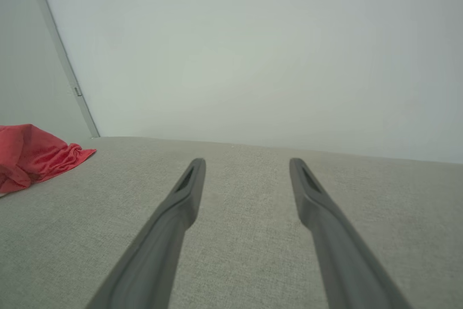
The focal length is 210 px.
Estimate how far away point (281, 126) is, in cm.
63.9
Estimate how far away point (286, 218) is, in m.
0.266
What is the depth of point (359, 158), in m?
0.407
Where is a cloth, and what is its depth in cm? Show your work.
Position in the image: (25, 156)
Endpoints: (27, 124), (34, 182)
Span in pixels = √((34 − 27)² + (182 − 124)²) = 58 px
Actual span ≈ 11.3 cm
Distance from the camera = focal length × actual span ÷ span in pixels = 210 × 11.3 ÷ 58 = 40.9 cm
